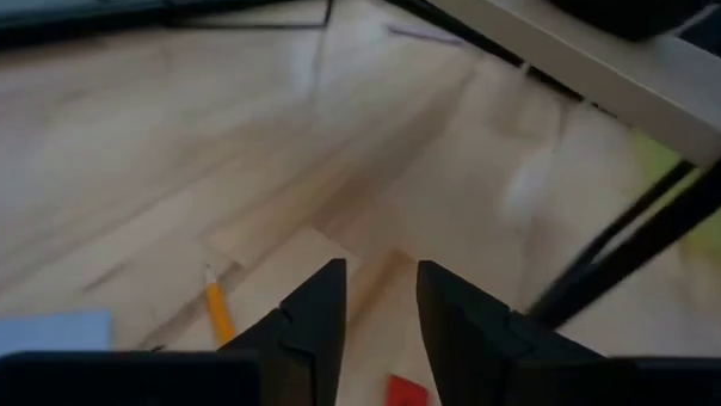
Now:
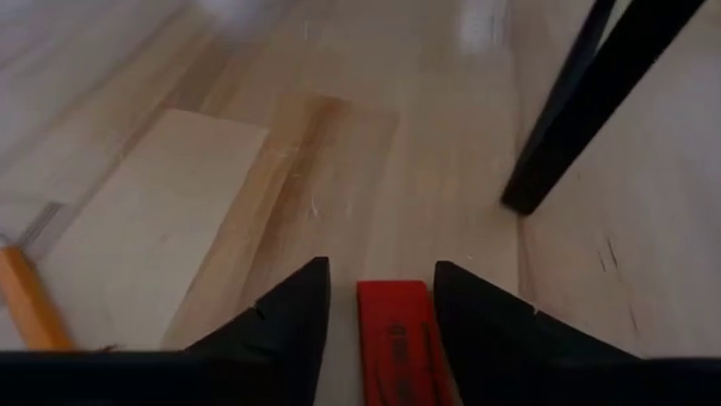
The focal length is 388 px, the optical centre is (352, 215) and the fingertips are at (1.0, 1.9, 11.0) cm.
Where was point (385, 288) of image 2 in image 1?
[405, 387]
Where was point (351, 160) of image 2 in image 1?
[402, 302]
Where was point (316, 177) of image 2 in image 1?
[378, 307]
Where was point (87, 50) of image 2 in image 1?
[272, 167]
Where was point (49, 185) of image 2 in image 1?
[235, 251]
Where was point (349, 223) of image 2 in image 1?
[392, 341]
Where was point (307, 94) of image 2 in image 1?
[390, 246]
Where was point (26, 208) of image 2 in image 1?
[224, 261]
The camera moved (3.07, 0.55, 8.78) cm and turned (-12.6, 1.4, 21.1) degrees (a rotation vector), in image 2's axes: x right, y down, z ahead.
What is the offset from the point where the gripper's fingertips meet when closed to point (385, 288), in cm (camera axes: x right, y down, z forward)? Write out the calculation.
Match in image 1: (405, 387)
Lens distortion: small
Corrected for the turn = (405, 387) rotated by (12.6, -1.4, -21.1) degrees = (432, 268)
Parallax in x = 432 - 385 = 47 px
Pixels from centre = 432 - 352 = 80 px
Depth = (focal length * move right - pixels from centre * move ahead) / parallax = (388 * 3.07 - 80 * 8.78) / 47 = (1191.16 - 702.4) / 47 = 488.76 / 47 = 10.4 cm
Right of the camera = (x - centre x) * depth / focal length = (385 - 352) * 10.4 / 388 = 0.9 cm
Down from the camera = (y - centre y) * depth / focal length = (288 - 215) * 10.4 / 388 = 2.0 cm
Offset = (right, down, depth) - fingertips = (0.9, 2.0, 10.4) - (1.0, 1.9, 11.0) = (-0.1, 0.1, -0.6) cm
Would the fingertips close on that exact spot? yes
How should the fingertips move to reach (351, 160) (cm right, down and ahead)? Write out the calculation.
Match in image 1: (402, 302)
Lens distortion: small
Corrected for the turn = (402, 302) rotated by (12.6, -1.4, -21.1) degrees = (404, 196)
Parallax in x = 404 - 351 = 53 px
Pixels from centre = 404 - 352 = 52 px
Depth = (focal length * move right - pixels from centre * move ahead) / parallax = (388 * 3.07 - 52 * 8.78) / 53 = (1191.16 - 456.56) / 53 = 734.6 / 53 = 13.9 cm
Right of the camera = (x - centre x) * depth / focal length = (351 - 352) * 13.9 / 388 = 0.0 cm
Down from the camera = (y - centre y) * depth / focal length = (160 - 215) * 13.9 / 388 = -2.0 cm
Offset = (right, down, depth) - fingertips = (0.0, -2.0, 13.9) - (1.0, 1.9, 11.0) = (-1.0, -3.9, 2.9) cm
Would the fingertips close on that exact spot? no
